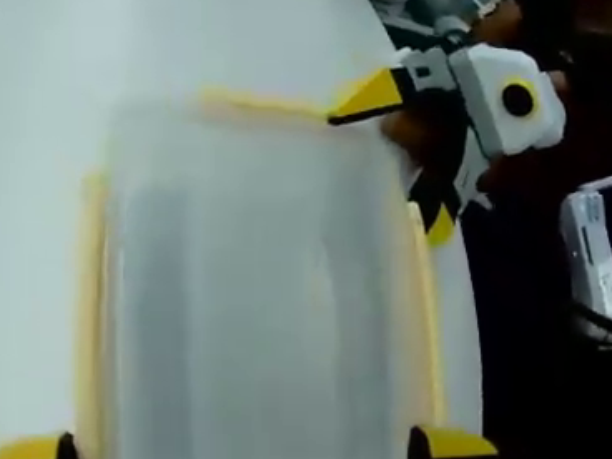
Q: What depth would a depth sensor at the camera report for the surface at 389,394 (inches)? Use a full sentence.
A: The surface at 389,394 lies at roughly 8.0 inches from the camera.
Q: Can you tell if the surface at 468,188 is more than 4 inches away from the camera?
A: yes
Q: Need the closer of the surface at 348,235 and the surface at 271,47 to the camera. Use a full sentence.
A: The surface at 348,235 and the surface at 271,47 differ in depth, and the closer of them is the surface at 348,235.
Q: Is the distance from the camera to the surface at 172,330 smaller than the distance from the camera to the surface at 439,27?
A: yes
